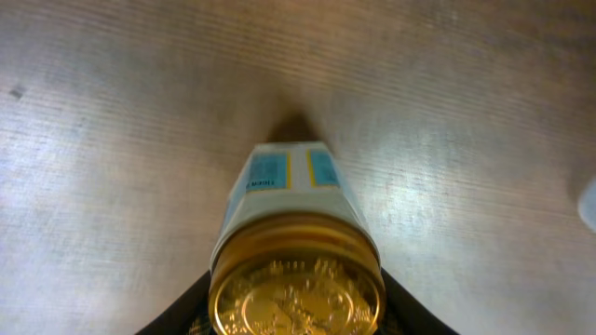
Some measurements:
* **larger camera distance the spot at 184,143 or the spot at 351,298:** spot at 184,143
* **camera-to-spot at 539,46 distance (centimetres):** 9.6
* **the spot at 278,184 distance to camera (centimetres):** 7.9
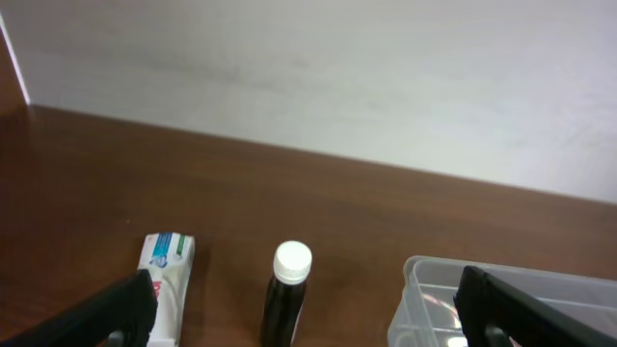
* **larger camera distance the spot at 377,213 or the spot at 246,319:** spot at 377,213
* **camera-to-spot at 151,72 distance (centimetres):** 57.9
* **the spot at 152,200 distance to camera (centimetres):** 43.8
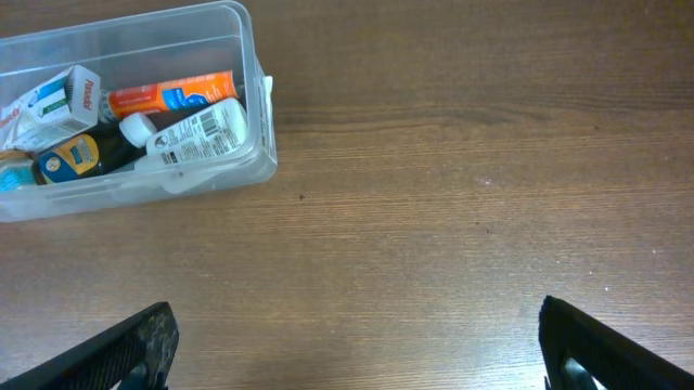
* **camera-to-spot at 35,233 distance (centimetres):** 35.5
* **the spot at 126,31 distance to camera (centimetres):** 28.7
